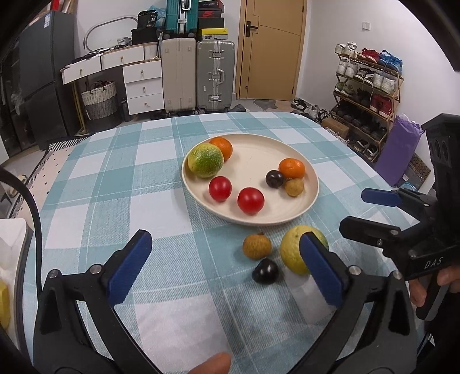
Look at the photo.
Is the large green-yellow fruit @ column 205, row 160 narrower than 100 mm or not? Answer: Yes.
camera frame: the location of the cream plate @ column 258, row 155 relative to the large green-yellow fruit @ column 205, row 160, as left/right, up/down, forward/back distances? Answer in mm. Answer: Right 100 mm / up 22 mm / forward 92 mm.
